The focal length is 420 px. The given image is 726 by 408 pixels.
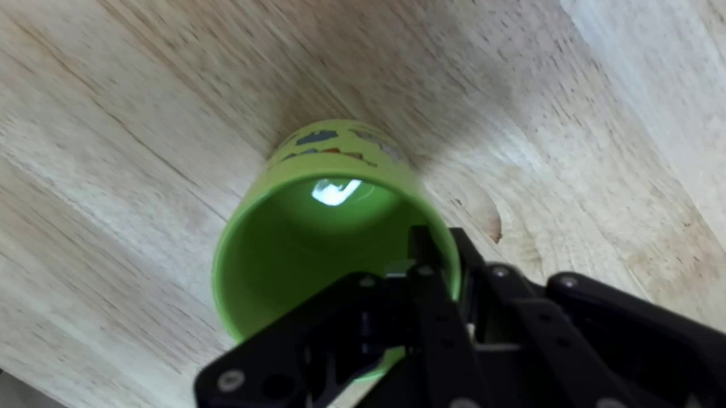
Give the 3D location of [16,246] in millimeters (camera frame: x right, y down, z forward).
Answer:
(-194, 22, 232)

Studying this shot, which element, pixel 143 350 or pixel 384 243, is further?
pixel 143 350

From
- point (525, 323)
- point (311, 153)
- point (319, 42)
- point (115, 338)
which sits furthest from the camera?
point (115, 338)

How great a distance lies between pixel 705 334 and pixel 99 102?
252 millimetres

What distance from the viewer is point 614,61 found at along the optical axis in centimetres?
21.8

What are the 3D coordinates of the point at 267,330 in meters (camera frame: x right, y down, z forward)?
(-0.023, 0.030, 0.100)

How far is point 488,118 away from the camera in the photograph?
0.733 feet

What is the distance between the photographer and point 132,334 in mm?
257

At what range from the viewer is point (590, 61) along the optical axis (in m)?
0.22

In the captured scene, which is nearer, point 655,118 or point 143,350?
point 655,118

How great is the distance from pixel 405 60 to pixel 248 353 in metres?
0.17

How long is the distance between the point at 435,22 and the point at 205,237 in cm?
16.9

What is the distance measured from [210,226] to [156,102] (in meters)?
0.07

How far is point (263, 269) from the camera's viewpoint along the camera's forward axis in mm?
195

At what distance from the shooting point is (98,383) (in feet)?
0.88

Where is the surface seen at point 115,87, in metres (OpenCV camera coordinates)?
(-0.123, -0.059, 0.205)

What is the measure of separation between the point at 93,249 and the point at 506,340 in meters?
0.23

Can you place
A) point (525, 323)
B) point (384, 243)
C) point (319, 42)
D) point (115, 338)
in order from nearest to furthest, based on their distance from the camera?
point (525, 323), point (319, 42), point (384, 243), point (115, 338)

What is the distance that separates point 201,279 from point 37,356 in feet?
0.39

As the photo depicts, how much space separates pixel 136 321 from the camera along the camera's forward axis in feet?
0.83

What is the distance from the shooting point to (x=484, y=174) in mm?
235

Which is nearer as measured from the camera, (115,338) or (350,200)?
(350,200)

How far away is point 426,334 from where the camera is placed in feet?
0.30
